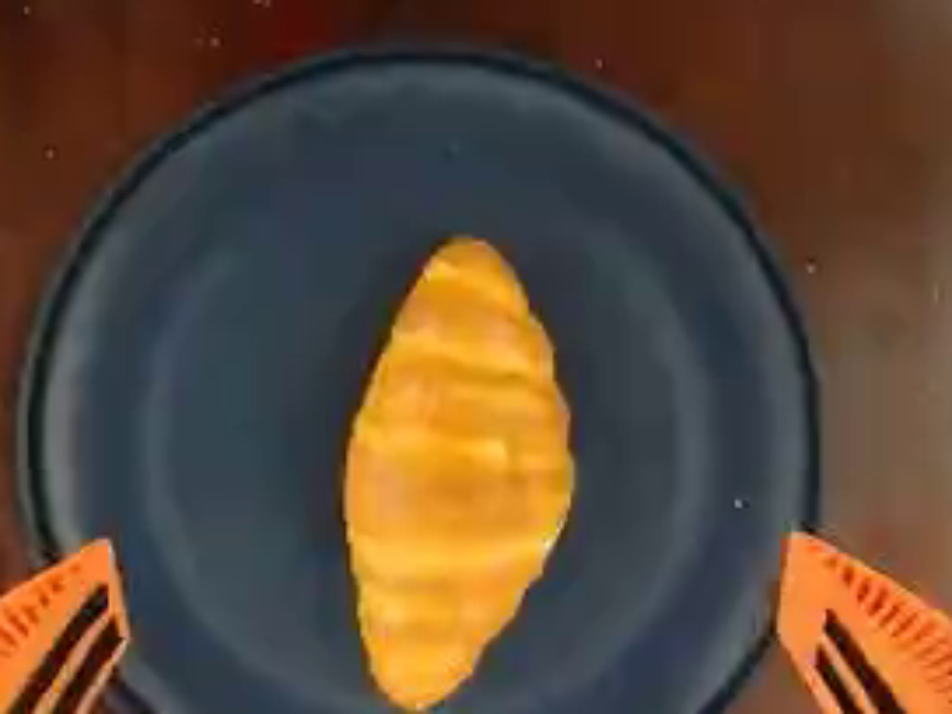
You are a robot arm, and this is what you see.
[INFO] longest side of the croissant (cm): 13.6
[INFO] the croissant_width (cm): 6.5
